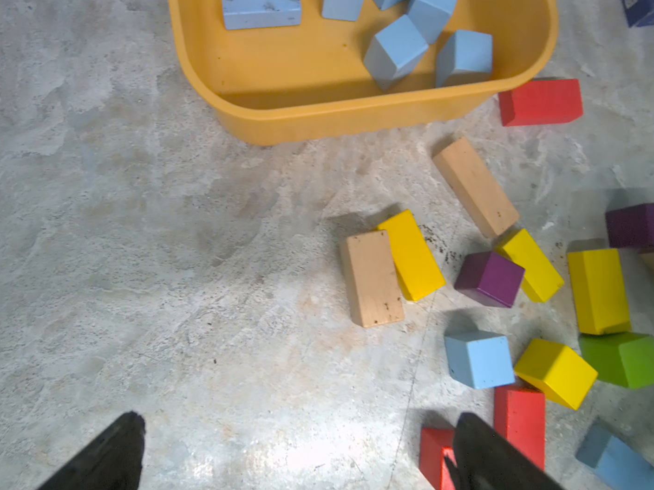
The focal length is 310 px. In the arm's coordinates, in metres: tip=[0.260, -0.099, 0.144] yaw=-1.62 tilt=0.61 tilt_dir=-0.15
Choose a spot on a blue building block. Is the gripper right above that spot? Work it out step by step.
Blue building block: pixel (261, 2)
Going straight down, the gripper lands at: (285, 345)
Gap right in the image ≈ -0.018 m
Gap up in the image ≈ 0.244 m
Image right, in the arm's axes = (cos(yaw), sin(yaw)) = (cos(-1.62), sin(-1.62)) = (-0.049, -0.999)
Image up, in the arm's axes = (-sin(yaw), cos(yaw)) = (0.999, -0.049)
Move = gap right * image right + gap up * image up = -0.018 * (-0.049, -0.999) + 0.244 * (0.999, -0.049) = (0.245, 0.006) m
New position = tip + move = (0.260, -0.099) + (0.245, 0.006) = (0.505, -0.093) m
Distance to move = sqrt(0.245^2 + 0.006^2) = 0.245 m
Lined up (within 0.02 m)? 0.245 >= 0.02, so no
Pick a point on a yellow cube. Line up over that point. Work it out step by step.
Yellow cube: pixel (552, 367)
Going straight down, the gripper lands at: (285, 345)
Gap right in the image ≈ 0.185 m
Gap up in the image ≈ -0.014 m
Image right, in the arm's axes = (cos(yaw), sin(yaw)) = (cos(-1.62), sin(-1.62)) = (-0.049, -0.999)
Image up, in the arm's axes = (-sin(yaw), cos(yaw)) = (0.999, -0.049)
Move = gap right * image right + gap up * image up = 0.185 * (-0.049, -0.999) + (-0.014) * (0.999, -0.049) = (-0.023, -0.184) m
New position = tip + move = (0.260, -0.099) + (-0.023, -0.184) = (0.237, -0.283) m
Distance to move = sqrt((-0.023)^2 + (-0.184)^2) = 0.185 m
Lined up to begin with (within 0.02 m)? 0.185 >= 0.02, so no
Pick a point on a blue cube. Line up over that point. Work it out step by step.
Blue cube: pixel (478, 352)
Going straight down, the gripper lands at: (285, 345)
Gap right in the image ≈ 0.130 m
Gap up in the image ≈ -0.003 m
Image right, in the arm's axes = (cos(yaw), sin(yaw)) = (cos(-1.62), sin(-1.62)) = (-0.049, -0.999)
Image up, in the arm's axes = (-sin(yaw), cos(yaw)) = (0.999, -0.049)
Move = gap right * image right + gap up * image up = 0.130 * (-0.049, -0.999) + (-0.003) * (0.999, -0.049) = (-0.009, -0.130) m
New position = tip + move = (0.260, -0.099) + (-0.009, -0.130) = (0.251, -0.229) m
Distance to move = sqrt((-0.009)^2 + (-0.130)^2) = 0.130 m
Lined up to begin with (within 0.02 m)? 0.130 >= 0.02, so no
